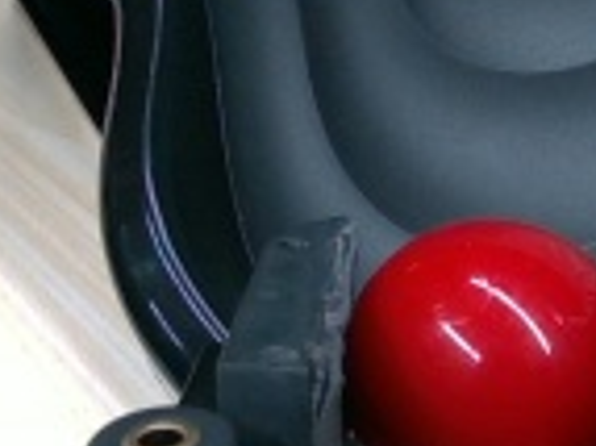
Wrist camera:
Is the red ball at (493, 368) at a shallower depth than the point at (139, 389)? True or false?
True.

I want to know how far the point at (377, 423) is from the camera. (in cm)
9.1 cm.

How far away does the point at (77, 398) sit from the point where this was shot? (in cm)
25.1 cm.

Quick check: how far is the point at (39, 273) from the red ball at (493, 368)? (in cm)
20.9 cm.

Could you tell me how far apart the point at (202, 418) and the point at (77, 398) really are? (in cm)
18.7 cm.

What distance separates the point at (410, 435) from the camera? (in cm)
8.8 cm.

